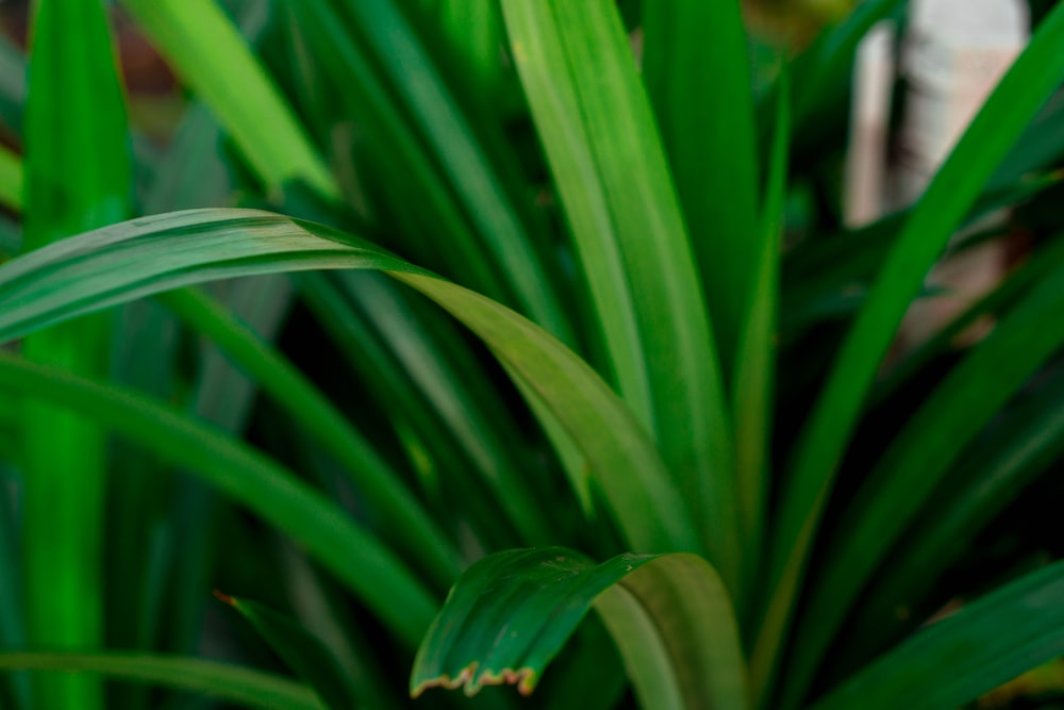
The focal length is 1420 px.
**Question:** Quick question, how long is the blade of grass at column 761, row 348?
A) 44.2 centimeters
B) 89.8 centimeters
C) 21.7 centimeters
**Answer:** C

**Question:** Tell me the distance between the blade of grass at column 761, row 348 and the brown leaf tip at column 480, row 680.
A) 20.3 centimeters
B) 39.3 centimeters
**Answer:** A

**Question:** camera to the blade of grass at column 761, row 348 distance pls
A) 29.0 centimeters
B) 57.0 centimeters
**Answer:** B

